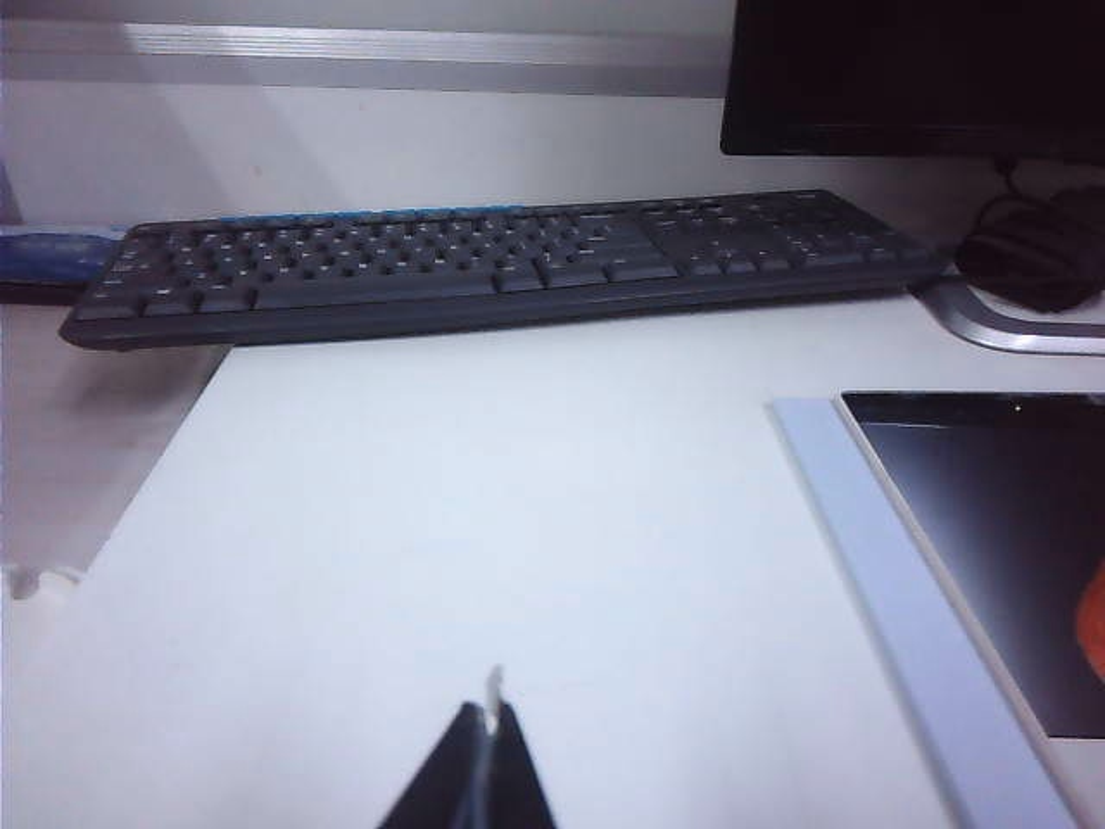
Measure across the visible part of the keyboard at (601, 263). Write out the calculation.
Real size ≈ 43.0 cm
Edges: (86, 289), (924, 248)
Size in the image = √((924 - 86)² + (289 - 248)²) = 839 px
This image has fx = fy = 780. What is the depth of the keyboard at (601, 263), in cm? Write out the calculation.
Distance = focal length × real size / size in the image = 780 × 43.0 / 839 = 40.0 cm
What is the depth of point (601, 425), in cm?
32.0
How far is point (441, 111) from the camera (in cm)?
54.1
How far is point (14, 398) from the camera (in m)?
0.427
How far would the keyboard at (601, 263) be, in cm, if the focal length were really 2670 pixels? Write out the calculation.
Distance = focal length × real size / size in the image = 2670 × 43.0 / 839 = 136.8 cm
